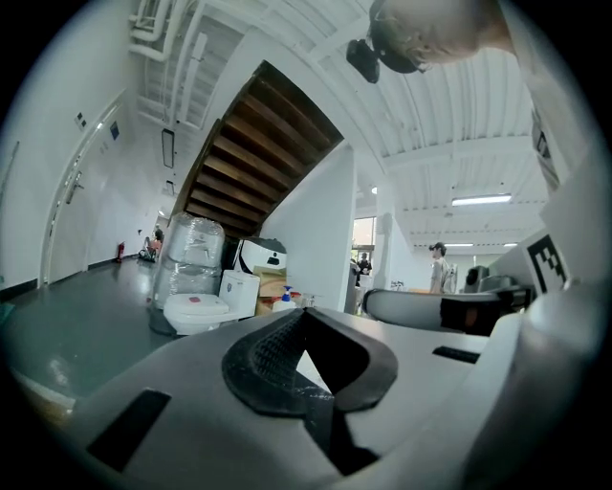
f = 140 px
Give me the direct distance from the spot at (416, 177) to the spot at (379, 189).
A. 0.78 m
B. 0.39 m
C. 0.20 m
A
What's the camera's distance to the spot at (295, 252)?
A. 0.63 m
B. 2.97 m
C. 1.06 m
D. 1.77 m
D
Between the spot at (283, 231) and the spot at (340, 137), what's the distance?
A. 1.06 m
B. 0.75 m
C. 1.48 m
C
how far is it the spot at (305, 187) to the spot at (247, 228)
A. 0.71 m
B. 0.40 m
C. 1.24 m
C
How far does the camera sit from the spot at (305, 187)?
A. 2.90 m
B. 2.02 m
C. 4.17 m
B
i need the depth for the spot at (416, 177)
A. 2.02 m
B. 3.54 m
A
